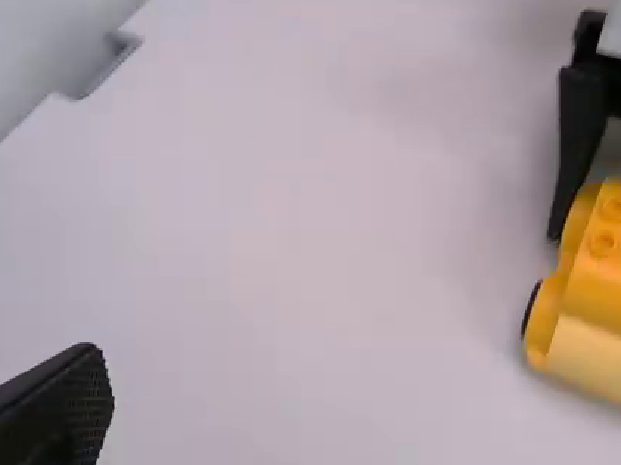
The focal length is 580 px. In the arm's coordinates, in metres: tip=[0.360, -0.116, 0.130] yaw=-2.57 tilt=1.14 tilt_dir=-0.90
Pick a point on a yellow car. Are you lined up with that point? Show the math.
Yellow car: pixel (615, 293)
Where the gripper would land if lowered vertically: below the image
Offset right in the image ≈ 0.065 m
Offset up in the image ≈ 0.065 m
Image right, in the arm's axes = (cos(yaw), sin(yaw)) = (cos(-2.57), sin(-2.57)) = (-0.841, -0.541)
Image up, in the arm's axes = (-sin(yaw), cos(yaw)) = (0.541, -0.841)
Move = offset right * image right + offset up * image up = 0.065 * (-0.841, -0.541) + 0.065 * (0.541, -0.841) = (-0.019, -0.090) m
New position = tip + move = (0.360, -0.116) + (-0.019, -0.090) = (0.341, -0.206) m
Length of the move = sqrt((-0.019)^2 + (-0.090)^2) = 0.092 m
Lined up (within 0.02 m)? 0.092 >= 0.02, so no
